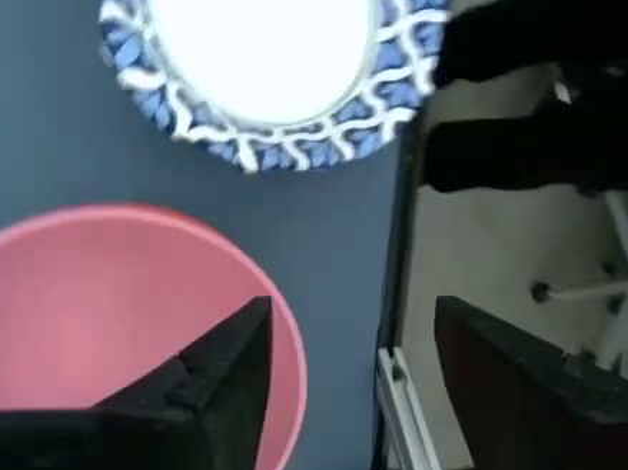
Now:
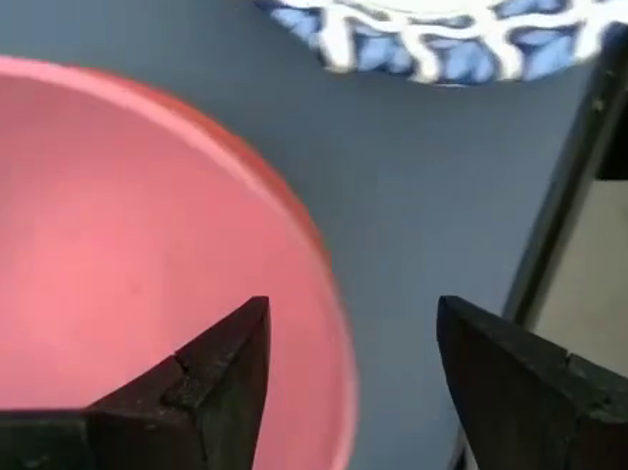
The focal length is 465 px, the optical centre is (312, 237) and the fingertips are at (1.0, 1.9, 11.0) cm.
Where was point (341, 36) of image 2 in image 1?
[249, 154]
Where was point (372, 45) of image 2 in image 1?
[268, 154]
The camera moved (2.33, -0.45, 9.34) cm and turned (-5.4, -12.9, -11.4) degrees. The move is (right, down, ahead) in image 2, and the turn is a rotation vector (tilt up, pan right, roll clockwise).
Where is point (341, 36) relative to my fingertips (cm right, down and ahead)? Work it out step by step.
In image 1: (249, 154)
Lens distortion: small
With the camera's turn undone = (249, 154) rotated by (5.4, 12.9, 11.4) degrees = (376, 107)
Disparity in y = 107 - 36 = 71 px
Pixels from centre = 107 - 237 = -130 px
Depth = (focal length * move down - pixels from centre * move ahead) / disparity = (465 * (-0.45) - (-130) * 9.34) / 71 = (-209.25 - (-1214.2)) / 71 = 1004.95 / 71 = 14.2 cm
Right of the camera = (x - centre x) * depth / focal length = (341 - 312) * 14.2 / 465 = 0.9 cm
Down from the camera = (y - centre y) * depth / focal length = (36 - 237) * 14.2 / 465 = -6.1 cm
From the fingertips = (right, down, depth) - fingertips = (0.9, -6.1, 14.2) - (1.0, 1.9, 11.0) = (-0.1, -8.0, 3.2) cm
Would the fingertips close on that exact spot? no
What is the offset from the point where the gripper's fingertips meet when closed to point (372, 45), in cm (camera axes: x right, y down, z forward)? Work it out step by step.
In image 1: (268, 154)
Lens distortion: small
With the camera's turn undone = (268, 154) rotated by (5.4, 12.9, 11.4) degrees = (395, 110)
Disparity in y = 110 - 45 = 65 px
Pixels from centre = 110 - 237 = -127 px
Depth = (focal length * move down - pixels from centre * move ahead) / disparity = (465 * (-0.45) - (-127) * 9.34) / 65 = (-209.25 - (-1186.18)) / 65 = 976.93 / 65 = 15.0 cm
Right of the camera = (x - centre x) * depth / focal length = (372 - 312) * 15.0 / 465 = 1.9 cm
Down from the camera = (y - centre y) * depth / focal length = (45 - 237) * 15.0 / 465 = -6.2 cm
From the fingertips = (right, down, depth) - fingertips = (1.9, -6.2, 15.0) - (1.0, 1.9, 11.0) = (0.9, -8.1, 4.0) cm
Would the fingertips close on that exact spot? no
